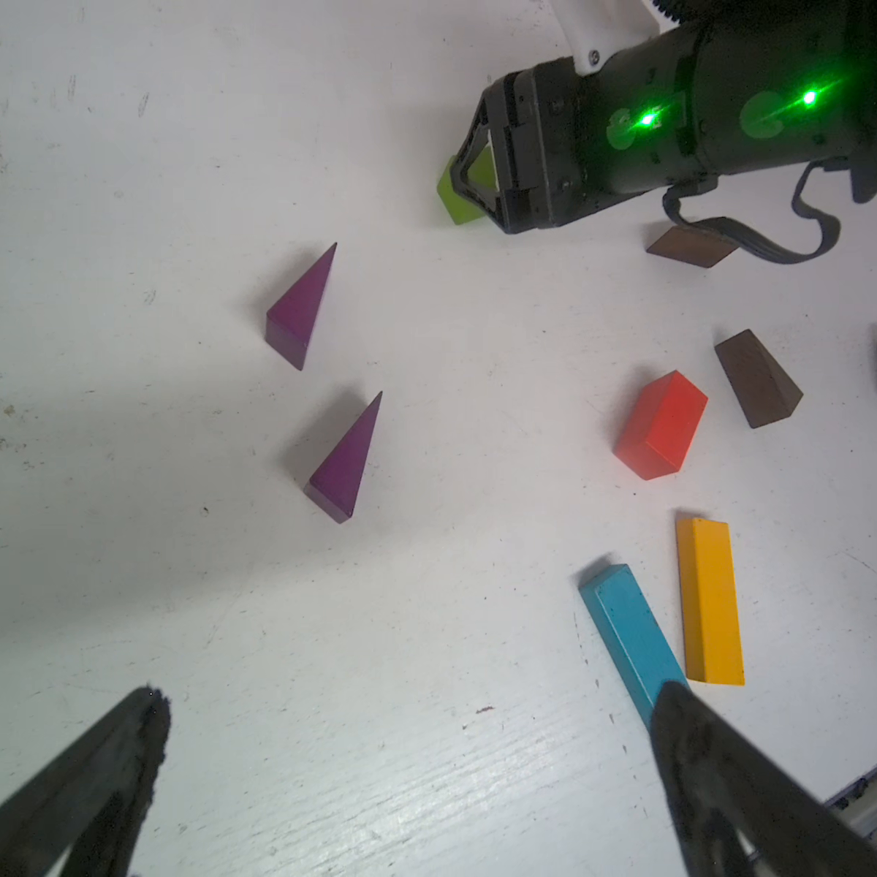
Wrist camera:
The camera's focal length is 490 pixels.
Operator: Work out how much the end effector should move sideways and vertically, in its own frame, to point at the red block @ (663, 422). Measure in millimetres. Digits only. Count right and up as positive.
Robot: [158, -45]
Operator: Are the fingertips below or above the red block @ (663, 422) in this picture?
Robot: below
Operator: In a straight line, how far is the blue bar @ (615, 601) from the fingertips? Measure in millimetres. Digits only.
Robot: 221
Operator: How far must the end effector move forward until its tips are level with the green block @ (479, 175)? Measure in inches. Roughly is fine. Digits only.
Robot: 10
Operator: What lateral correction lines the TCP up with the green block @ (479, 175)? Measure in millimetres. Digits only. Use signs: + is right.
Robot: 40
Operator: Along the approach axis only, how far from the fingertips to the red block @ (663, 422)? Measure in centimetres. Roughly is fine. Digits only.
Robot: 21
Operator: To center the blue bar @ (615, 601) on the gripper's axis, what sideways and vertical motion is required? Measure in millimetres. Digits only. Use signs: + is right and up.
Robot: [117, -118]
